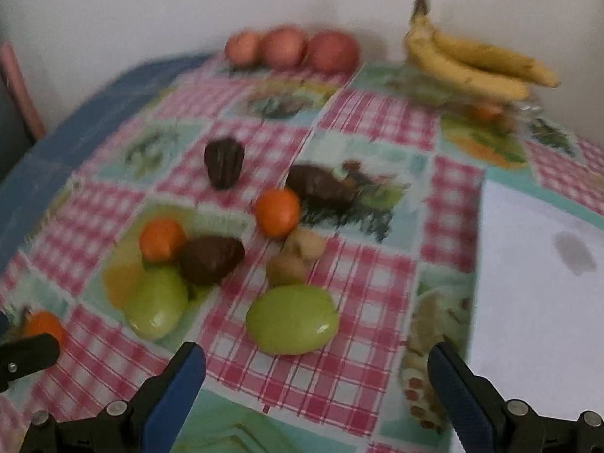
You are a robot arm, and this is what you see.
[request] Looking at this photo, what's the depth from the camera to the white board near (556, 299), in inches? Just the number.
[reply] 6.9
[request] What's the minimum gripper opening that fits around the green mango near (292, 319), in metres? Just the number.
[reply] 0.049
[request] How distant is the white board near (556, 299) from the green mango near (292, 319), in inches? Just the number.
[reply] 7.8
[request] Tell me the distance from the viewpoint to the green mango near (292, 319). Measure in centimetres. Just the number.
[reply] 15.0
